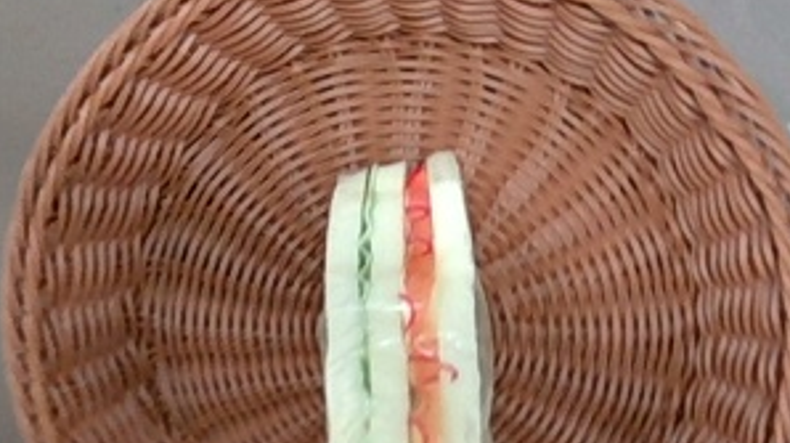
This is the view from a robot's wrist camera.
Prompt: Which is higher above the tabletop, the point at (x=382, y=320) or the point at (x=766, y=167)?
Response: The point at (x=382, y=320)

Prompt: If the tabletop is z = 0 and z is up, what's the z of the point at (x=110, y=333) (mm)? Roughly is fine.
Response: 23 mm

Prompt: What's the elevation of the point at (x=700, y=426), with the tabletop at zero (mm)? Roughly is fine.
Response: 24 mm

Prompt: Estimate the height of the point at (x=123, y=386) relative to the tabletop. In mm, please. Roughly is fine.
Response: 20 mm

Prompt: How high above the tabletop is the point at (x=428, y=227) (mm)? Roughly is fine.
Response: 61 mm

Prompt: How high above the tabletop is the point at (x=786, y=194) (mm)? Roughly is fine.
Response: 57 mm

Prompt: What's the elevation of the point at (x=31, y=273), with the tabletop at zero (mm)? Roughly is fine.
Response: 56 mm

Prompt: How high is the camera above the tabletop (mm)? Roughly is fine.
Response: 405 mm

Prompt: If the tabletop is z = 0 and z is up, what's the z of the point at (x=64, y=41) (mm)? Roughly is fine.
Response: 0 mm

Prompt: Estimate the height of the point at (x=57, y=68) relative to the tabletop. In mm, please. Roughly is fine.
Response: 0 mm

